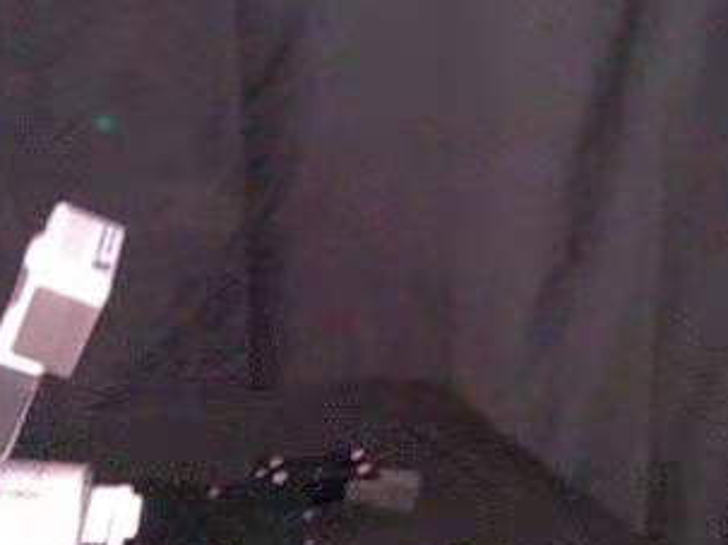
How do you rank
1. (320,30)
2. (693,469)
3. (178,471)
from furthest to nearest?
(693,469)
(320,30)
(178,471)

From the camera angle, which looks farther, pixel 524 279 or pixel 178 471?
pixel 524 279

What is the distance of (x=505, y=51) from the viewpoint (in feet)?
2.763

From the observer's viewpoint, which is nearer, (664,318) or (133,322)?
(133,322)

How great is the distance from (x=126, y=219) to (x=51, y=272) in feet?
1.669

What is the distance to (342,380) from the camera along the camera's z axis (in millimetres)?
921

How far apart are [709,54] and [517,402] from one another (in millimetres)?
362

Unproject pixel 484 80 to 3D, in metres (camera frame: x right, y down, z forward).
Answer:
(0.104, -0.165, 0.847)

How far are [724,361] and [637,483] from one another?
160 millimetres

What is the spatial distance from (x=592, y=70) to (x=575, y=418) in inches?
13.16

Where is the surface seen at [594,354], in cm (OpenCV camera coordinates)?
(22.6, 8.1, 92.5)

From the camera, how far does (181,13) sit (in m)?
0.762

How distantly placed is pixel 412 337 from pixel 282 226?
0.567ft

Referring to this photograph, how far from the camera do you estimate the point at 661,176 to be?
0.877m

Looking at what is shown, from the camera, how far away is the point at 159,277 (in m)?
0.820

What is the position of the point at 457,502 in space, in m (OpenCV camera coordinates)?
(0.070, 0.172, 0.689)

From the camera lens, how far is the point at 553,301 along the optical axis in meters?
0.913

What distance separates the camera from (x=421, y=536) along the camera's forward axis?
2.097 feet

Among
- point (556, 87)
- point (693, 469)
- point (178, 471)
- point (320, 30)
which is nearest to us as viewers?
point (178, 471)

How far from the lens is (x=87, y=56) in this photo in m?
0.751

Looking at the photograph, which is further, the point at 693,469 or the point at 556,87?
the point at 693,469

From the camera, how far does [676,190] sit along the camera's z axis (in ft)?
2.878

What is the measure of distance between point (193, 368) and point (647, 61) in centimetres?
48.6
